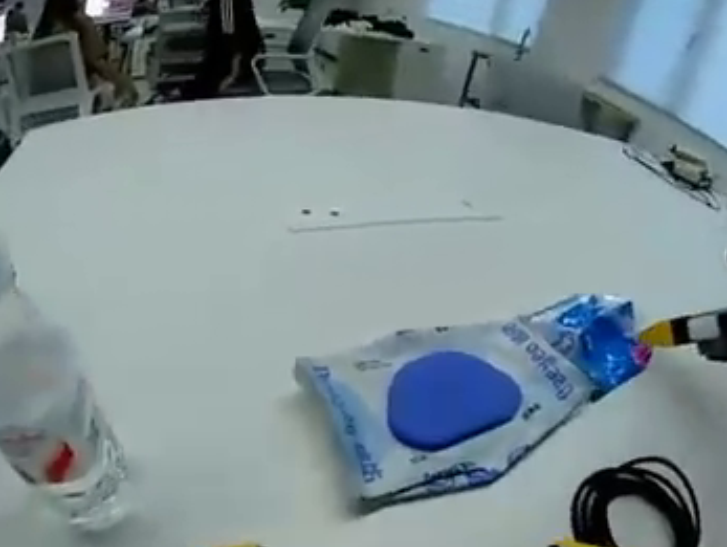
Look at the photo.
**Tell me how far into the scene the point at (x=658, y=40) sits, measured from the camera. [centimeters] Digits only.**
198

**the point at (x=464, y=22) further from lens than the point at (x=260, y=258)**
Yes

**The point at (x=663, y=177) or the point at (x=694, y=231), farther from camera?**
point at (x=663, y=177)

